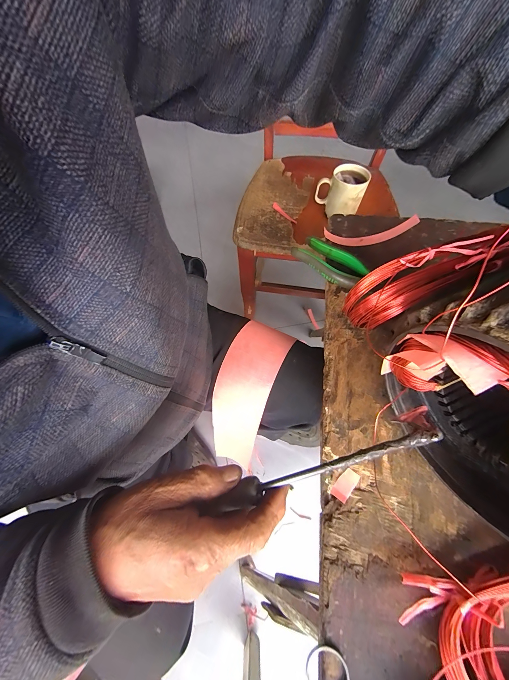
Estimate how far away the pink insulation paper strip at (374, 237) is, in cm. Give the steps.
Endpoints: (324, 235), (420, 221)
Real size: about 14.7 cm
Size in the image = sqrt((420 - 324)^2 + (235 - 221)^2) = 97 px
Focal length: about 250 px
Depth = focal length * real size / size in the image = 250 * 14.7 / 97 = 37.9 cm
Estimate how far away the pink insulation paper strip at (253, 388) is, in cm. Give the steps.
Endpoints: (266, 325), (219, 458)
Real size: about 25.4 cm
Size in the image = sqrt((266 - 219)^2 + (458 - 325)^2) = 141 px
Depth = focal length * real size / size in the image = 250 * 25.4 / 141 = 45.0 cm
